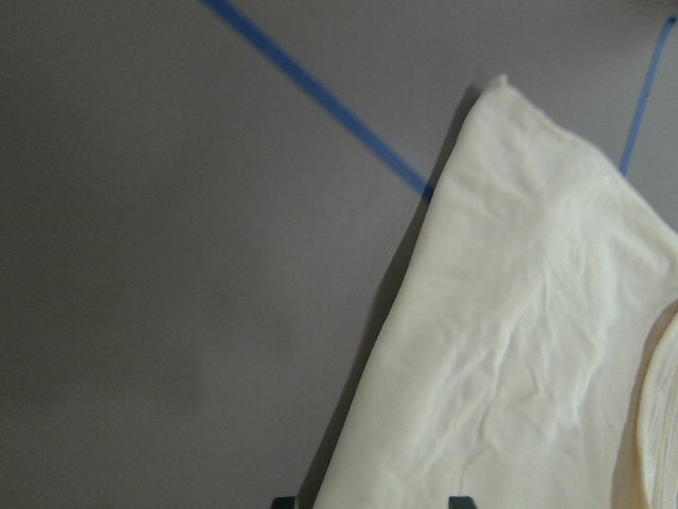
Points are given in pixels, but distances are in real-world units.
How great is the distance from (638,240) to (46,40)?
1.516 ft

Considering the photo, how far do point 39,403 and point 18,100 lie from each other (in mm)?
120

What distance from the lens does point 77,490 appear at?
188mm

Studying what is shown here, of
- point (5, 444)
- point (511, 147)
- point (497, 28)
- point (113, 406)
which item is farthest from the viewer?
point (497, 28)

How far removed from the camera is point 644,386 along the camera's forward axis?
408 mm

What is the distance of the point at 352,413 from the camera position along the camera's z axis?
25.6 centimetres

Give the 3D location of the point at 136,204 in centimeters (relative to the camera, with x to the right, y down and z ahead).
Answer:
(-8.8, -2.3, 21.4)

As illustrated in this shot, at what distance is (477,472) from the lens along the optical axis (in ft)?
0.94

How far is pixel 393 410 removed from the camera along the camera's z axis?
0.26 metres

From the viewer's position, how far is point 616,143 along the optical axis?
44.8cm

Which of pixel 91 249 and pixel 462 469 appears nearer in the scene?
pixel 91 249

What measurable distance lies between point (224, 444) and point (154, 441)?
0.03 meters

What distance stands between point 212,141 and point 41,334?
112mm

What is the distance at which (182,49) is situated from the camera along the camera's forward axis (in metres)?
0.24

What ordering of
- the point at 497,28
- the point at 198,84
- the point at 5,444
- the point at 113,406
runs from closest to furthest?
the point at 5,444
the point at 113,406
the point at 198,84
the point at 497,28

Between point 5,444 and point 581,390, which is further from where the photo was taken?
point 581,390

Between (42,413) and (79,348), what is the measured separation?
2.6cm

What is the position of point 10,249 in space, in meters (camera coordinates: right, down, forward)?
(-0.127, -0.003, 0.189)

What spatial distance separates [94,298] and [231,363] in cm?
6.5

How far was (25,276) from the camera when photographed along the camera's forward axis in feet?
0.62

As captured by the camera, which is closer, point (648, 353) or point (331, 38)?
point (331, 38)

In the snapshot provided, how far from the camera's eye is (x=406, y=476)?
0.846ft

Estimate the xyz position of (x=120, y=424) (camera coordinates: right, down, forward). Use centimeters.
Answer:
(-8.9, 6.8, 20.0)
